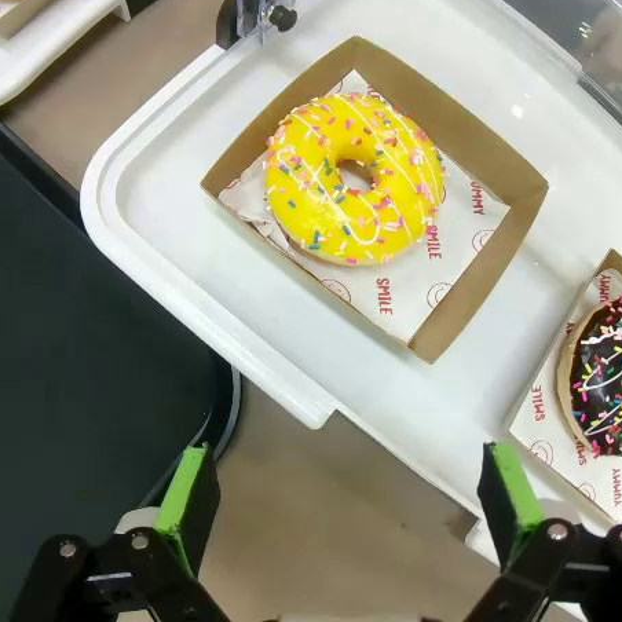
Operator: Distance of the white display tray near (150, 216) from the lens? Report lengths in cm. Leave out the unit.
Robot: 24.7
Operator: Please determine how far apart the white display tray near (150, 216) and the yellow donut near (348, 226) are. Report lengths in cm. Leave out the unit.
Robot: 10.5
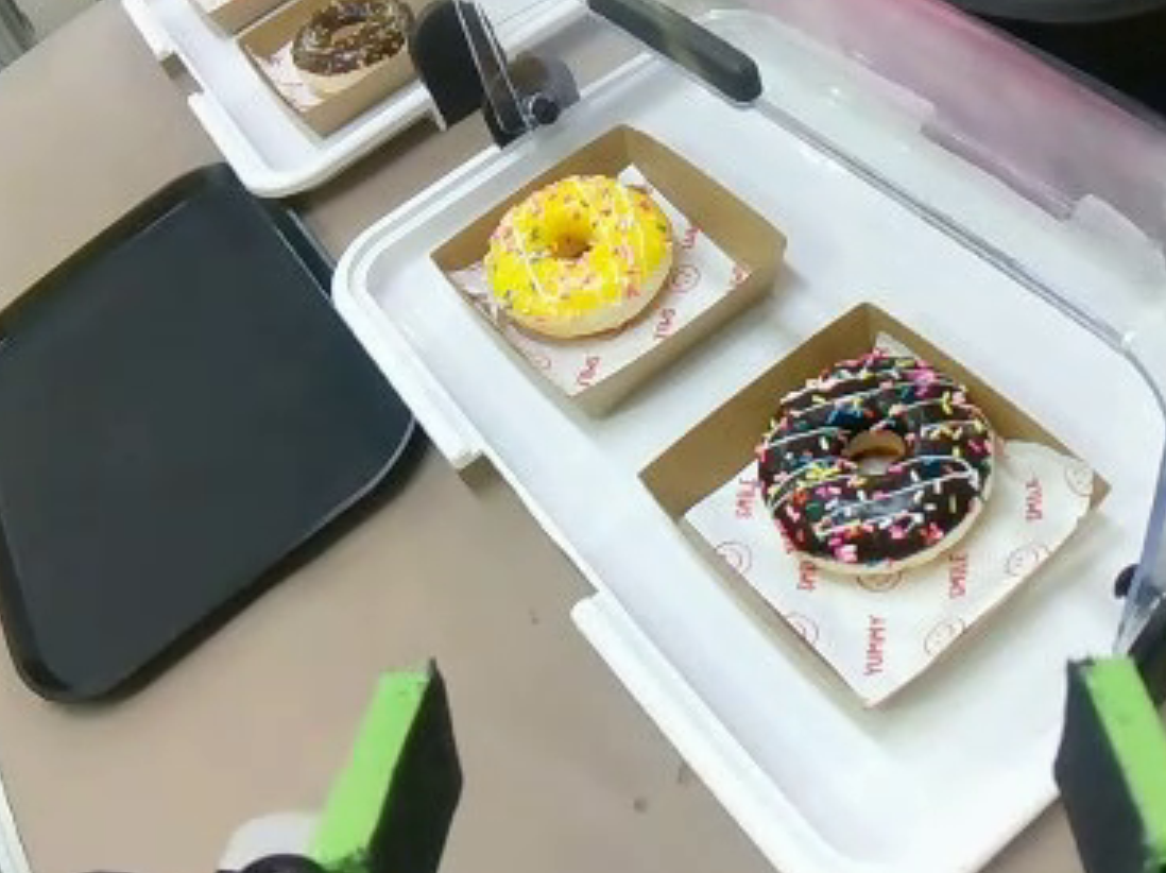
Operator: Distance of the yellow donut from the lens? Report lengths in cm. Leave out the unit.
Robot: 54.9
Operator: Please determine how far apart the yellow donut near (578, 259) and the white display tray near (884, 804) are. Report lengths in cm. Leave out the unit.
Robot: 29.1
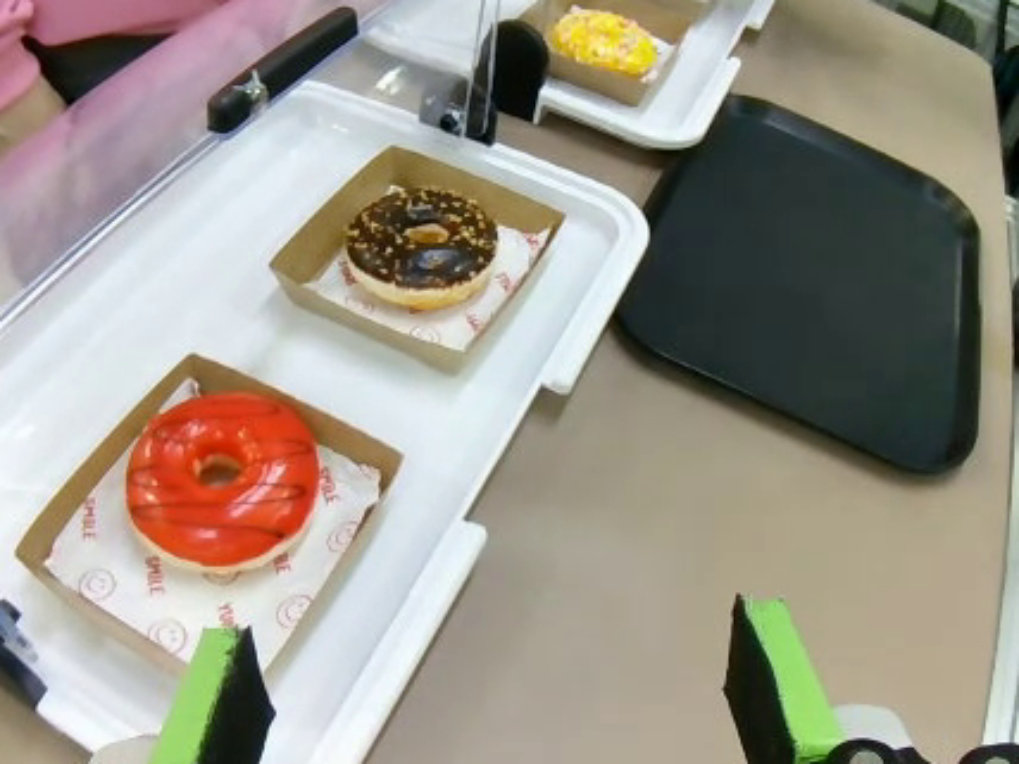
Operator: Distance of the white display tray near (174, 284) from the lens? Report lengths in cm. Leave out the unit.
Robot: 52.2
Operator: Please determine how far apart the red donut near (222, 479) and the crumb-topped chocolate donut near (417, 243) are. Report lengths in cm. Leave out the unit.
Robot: 19.8
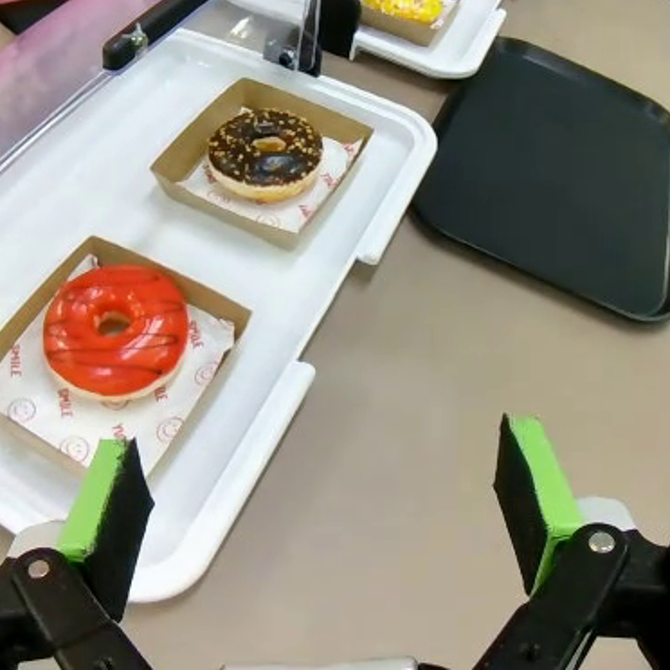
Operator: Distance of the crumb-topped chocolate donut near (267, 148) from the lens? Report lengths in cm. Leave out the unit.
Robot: 52.9
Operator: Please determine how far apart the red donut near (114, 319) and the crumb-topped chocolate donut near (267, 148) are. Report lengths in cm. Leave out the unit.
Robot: 19.9
